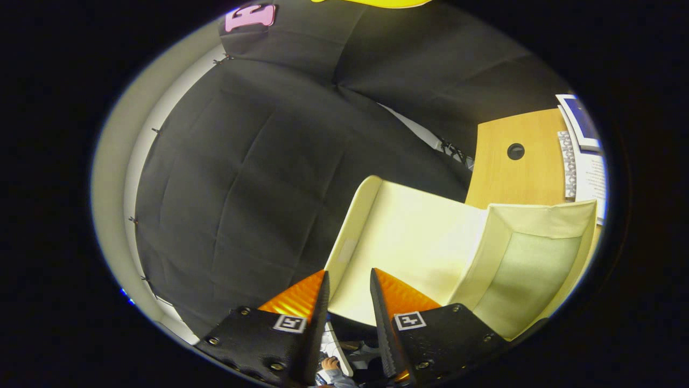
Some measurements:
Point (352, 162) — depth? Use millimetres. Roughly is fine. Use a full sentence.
From the look of it, point (352, 162) is 696 mm from the camera.
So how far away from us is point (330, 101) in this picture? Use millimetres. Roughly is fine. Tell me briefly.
The z-distance from the camera to point (330, 101) is 648 mm.
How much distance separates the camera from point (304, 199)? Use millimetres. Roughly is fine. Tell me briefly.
Point (304, 199) appears at a camera distance of 682 mm.
